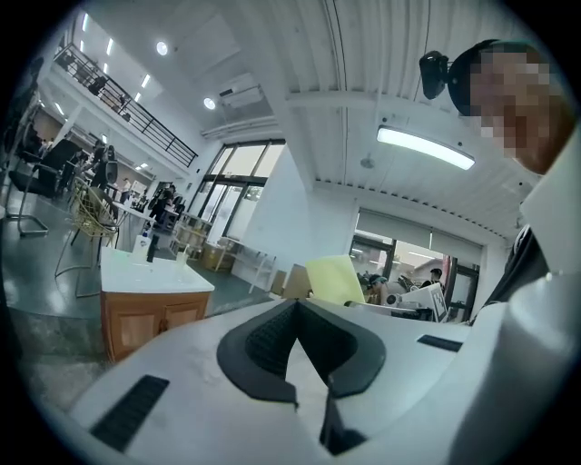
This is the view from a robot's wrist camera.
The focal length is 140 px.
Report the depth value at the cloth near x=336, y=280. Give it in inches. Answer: approx. 5.9 inches
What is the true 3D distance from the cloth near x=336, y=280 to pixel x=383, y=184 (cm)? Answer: approx. 283.1 centimeters
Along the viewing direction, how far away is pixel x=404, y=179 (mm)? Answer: approx. 1861 millimeters
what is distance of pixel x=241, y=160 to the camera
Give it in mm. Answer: approx. 4456 millimeters
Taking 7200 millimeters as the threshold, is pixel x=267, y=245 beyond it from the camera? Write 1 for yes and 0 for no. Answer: 0
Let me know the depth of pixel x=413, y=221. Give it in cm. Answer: approx. 244.7 centimeters
